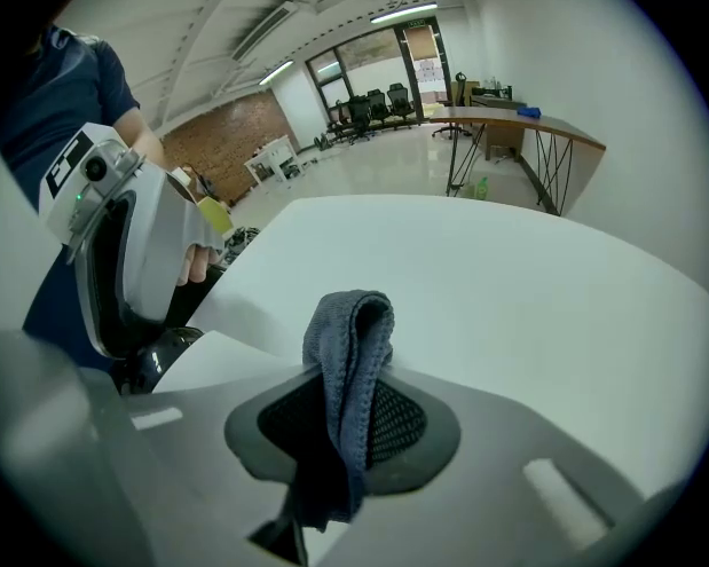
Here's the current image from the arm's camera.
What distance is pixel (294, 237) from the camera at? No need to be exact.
26 centimeters.
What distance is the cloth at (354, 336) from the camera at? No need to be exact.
9 centimeters.
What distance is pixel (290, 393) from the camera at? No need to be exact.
7 centimeters.
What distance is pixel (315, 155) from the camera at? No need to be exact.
356 centimeters.
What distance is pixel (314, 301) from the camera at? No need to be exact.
17 centimeters.
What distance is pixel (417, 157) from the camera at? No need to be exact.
194 centimeters.
